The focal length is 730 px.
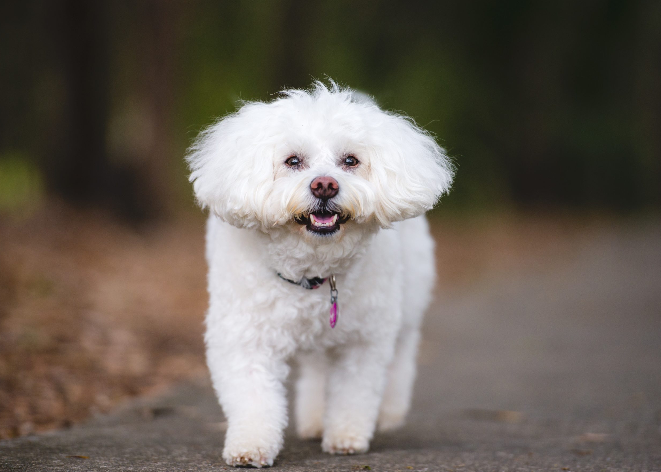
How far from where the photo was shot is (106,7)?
1056 cm

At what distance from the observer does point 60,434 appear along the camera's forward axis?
3582 millimetres

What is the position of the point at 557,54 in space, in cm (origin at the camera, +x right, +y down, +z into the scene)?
(685, -548, 2183)

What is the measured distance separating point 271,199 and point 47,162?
8604 millimetres

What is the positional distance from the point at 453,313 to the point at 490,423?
4109 mm

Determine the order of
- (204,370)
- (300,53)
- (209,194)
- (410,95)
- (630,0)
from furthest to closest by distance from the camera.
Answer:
(630,0) > (410,95) > (300,53) > (204,370) > (209,194)

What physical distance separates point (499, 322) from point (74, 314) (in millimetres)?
4424

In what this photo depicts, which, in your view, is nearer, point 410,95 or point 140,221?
point 140,221

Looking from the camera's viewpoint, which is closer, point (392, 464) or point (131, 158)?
point (392, 464)

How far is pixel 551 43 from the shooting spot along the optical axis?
70.8 feet

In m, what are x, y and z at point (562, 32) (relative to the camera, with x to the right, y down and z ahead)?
(6.97, -6.12, 21.75)

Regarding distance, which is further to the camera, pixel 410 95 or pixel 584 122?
pixel 584 122

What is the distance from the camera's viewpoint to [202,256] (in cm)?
991

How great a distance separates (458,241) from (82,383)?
35.1 feet

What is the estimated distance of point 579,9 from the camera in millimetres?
22061

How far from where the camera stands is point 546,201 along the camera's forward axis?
2281 centimetres

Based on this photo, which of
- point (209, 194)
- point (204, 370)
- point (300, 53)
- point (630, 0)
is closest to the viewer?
point (209, 194)

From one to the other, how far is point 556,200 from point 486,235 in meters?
8.46

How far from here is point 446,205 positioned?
18.2 m

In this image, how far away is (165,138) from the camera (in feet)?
34.4

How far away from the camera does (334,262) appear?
10.3 feet

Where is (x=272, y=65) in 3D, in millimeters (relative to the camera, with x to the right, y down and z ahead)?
(-1249, -3648, 15552)

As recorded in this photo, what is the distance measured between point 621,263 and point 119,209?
832 cm
